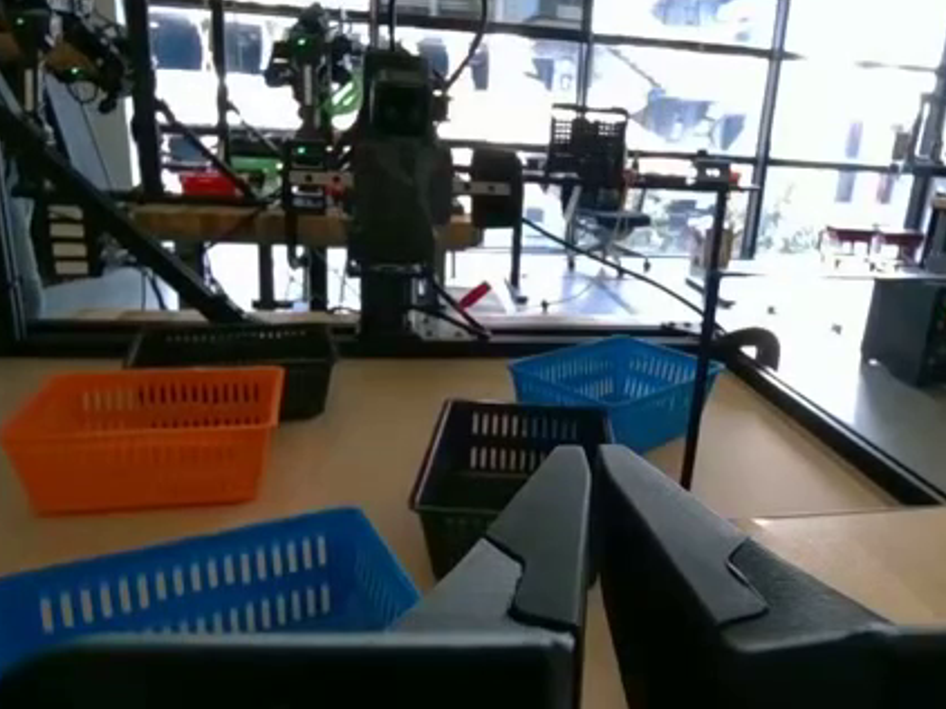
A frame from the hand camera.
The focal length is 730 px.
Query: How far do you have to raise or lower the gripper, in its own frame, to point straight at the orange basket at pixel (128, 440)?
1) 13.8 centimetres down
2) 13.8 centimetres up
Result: 1
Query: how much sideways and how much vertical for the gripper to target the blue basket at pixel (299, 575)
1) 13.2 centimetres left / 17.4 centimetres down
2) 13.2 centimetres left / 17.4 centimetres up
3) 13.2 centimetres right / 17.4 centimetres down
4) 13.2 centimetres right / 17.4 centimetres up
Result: 1
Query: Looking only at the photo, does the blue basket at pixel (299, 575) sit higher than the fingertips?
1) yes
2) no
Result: 2
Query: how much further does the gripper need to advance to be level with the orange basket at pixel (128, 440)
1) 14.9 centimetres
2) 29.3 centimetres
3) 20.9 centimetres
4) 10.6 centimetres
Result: 2
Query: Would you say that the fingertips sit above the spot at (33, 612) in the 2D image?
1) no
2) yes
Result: 2
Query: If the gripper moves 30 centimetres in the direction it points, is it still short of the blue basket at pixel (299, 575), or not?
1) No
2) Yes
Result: 1
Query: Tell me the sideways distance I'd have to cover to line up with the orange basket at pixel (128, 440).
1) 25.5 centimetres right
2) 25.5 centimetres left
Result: 2
